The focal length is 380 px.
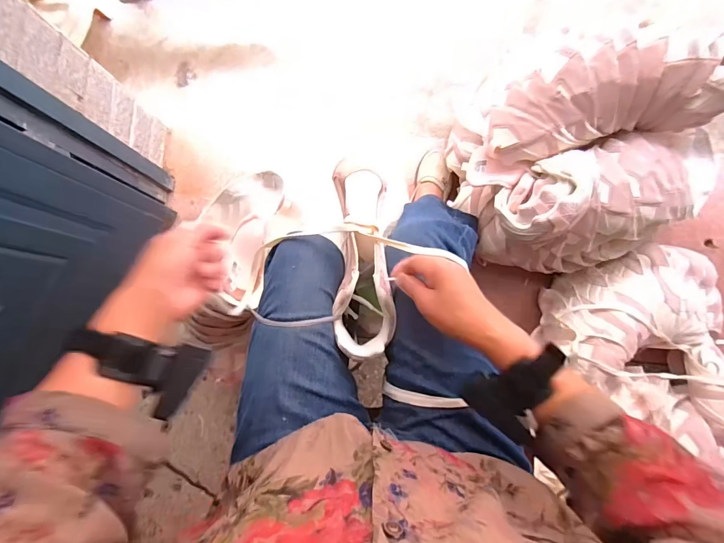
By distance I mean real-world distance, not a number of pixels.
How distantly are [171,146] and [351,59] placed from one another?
584mm

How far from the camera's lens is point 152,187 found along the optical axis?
919 millimetres

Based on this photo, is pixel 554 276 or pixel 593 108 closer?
pixel 593 108

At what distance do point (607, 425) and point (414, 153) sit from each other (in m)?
0.800

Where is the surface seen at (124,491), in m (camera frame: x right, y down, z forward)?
(-0.187, 0.173, 0.299)

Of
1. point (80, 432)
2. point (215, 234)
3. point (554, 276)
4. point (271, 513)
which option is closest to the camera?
point (271, 513)

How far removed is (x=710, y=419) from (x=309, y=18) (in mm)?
1349

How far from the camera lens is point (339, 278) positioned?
490 mm

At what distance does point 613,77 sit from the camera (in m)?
0.594

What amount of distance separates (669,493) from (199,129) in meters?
1.130

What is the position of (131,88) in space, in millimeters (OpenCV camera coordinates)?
(-637, -507, 1057)

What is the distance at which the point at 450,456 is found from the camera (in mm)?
319

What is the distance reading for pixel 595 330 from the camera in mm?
689

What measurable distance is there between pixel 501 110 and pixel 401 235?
353 mm

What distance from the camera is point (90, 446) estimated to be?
278mm

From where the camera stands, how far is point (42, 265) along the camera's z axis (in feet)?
2.272

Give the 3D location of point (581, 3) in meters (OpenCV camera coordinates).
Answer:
(0.588, -0.717, 1.021)

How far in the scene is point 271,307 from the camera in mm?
462

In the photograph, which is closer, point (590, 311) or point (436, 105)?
point (590, 311)

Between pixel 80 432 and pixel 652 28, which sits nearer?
pixel 80 432

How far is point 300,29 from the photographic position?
3.648 feet

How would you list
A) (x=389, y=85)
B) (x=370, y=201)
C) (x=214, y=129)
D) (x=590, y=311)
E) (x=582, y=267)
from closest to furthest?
(x=370, y=201)
(x=590, y=311)
(x=582, y=267)
(x=214, y=129)
(x=389, y=85)

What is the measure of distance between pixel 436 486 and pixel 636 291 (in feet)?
2.217
